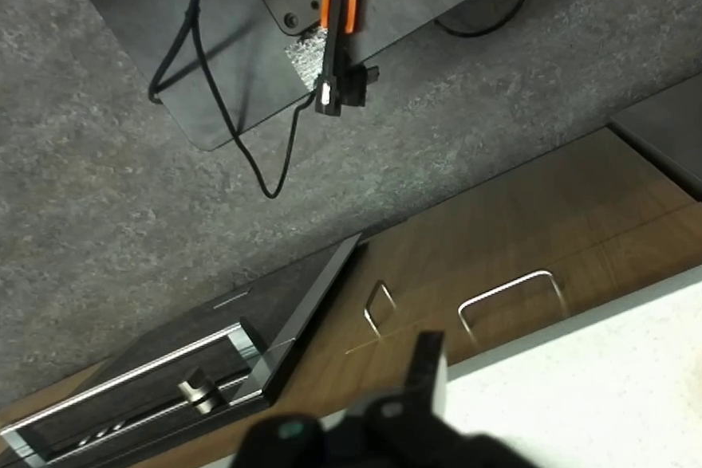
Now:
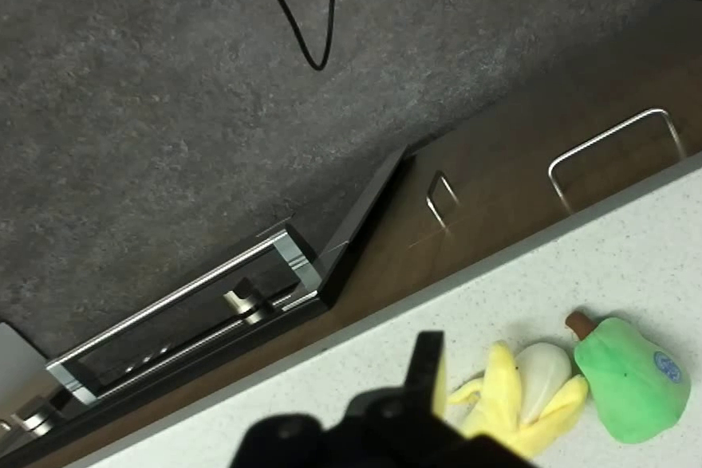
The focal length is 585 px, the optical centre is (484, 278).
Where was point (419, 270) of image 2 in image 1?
[349, 382]
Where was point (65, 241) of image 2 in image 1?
[24, 294]
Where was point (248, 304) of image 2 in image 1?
[200, 394]
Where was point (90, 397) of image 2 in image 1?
[40, 462]
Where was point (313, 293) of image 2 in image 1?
[258, 392]
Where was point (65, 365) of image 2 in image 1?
[18, 431]
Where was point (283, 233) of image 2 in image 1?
[237, 325]
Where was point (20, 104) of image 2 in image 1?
out of view
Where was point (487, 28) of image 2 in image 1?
[441, 133]
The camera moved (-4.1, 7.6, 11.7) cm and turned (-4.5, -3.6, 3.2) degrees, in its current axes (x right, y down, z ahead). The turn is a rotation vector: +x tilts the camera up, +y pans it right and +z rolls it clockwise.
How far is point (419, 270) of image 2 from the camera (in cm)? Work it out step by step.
Match in image 1: (349, 382)
Lens distortion: small
Corrected for the turn = (349, 382) rotated by (4.5, 3.6, -3.2) degrees = (393, 340)
Disparity in y = 340 - 270 = 70 px
Pixels from centre = 340 - 278 = 62 px
Depth = (focal length · move down - pixels from centre · move ahead) / disparity = (585 · 7.6 - 62 · 11.7) / 70 = (4446 - 725.4) / 70 = 3720.6 / 70 = 53.2 cm
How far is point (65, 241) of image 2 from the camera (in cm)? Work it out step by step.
Match in image 1: (24, 294)
Lens distortion: small
Corrected for the turn = (24, 294) rotated by (4.5, 3.6, -3.2) degrees = (81, 272)
Disparity in y = 272 - 241 = 31 px
Pixels from centre = 272 - 278 = -6 px
Depth = (focal length · move down - pixels from centre · move ahead) / disparity = (585 · 7.6 - (-6) · 11.7) / 31 = (4446 - (-70.2)) / 31 = 4516.2 / 31 = 145.7 cm
